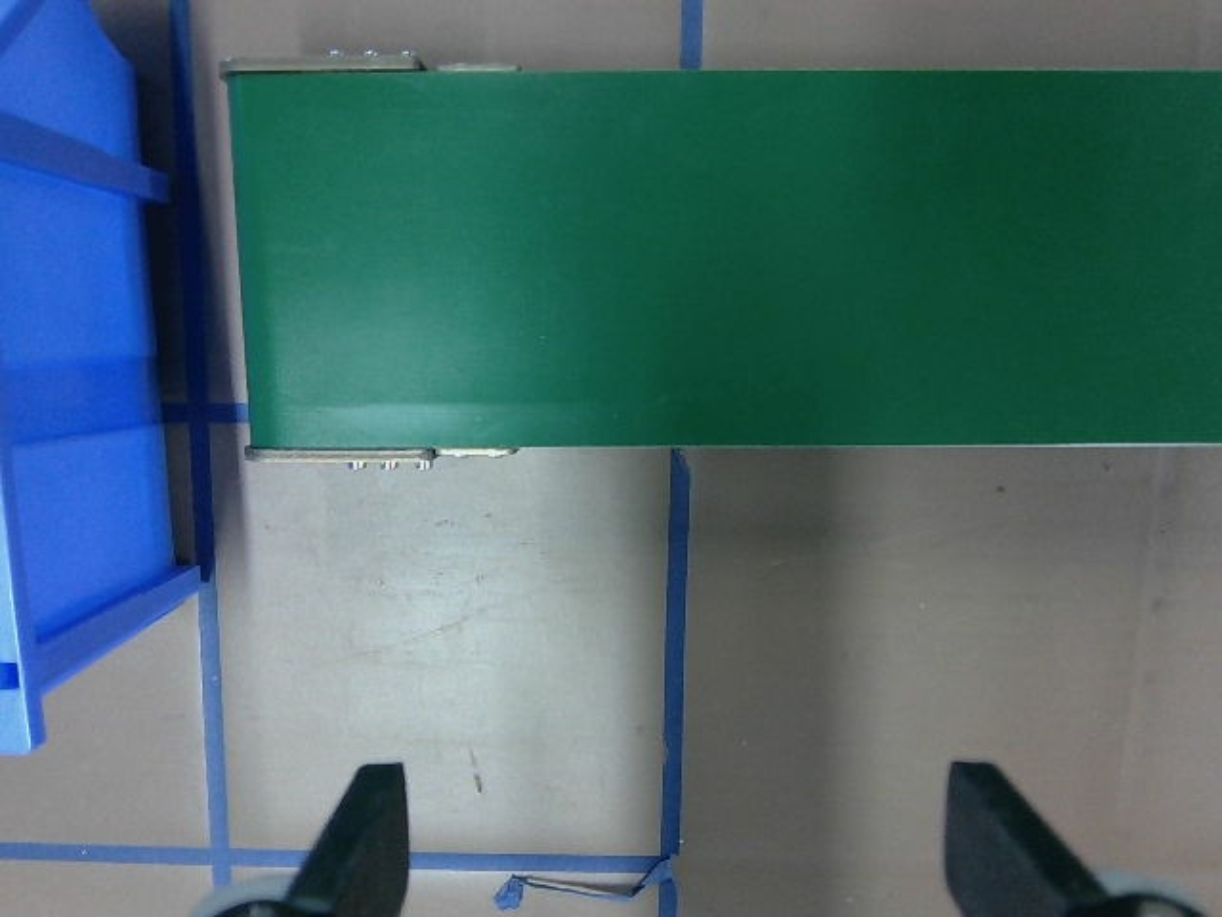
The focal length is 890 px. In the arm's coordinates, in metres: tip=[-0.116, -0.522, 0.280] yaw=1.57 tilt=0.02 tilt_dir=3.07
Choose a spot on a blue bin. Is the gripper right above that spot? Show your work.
Blue bin: pixel (90, 574)
Where the gripper would land: (644, 523)
Offset right in the picture ≈ -0.234 m
Offset up in the picture ≈ -0.004 m
Picture right, in the arm's axes = (cos(yaw), sin(yaw)) = (cos(1.57), sin(1.57)) = (0.001, 1.000)
Picture up, in the arm's axes = (-sin(yaw), cos(yaw)) = (-1.000, 0.001)
Move = offset right * picture right + offset up * picture up = -0.234 * (0.001, 1.000) + (-0.004) * (-1.000, 0.001) = (0.004, -0.234) m
Goal = tip + move = (-0.116, -0.522) + (0.004, -0.234) = (-0.112, -0.756) m
Length of the move = sqrt(0.004^2 + (-0.234)^2) = 0.234 m
Lined up (within 0.02 m)? 0.234 >= 0.02, so no
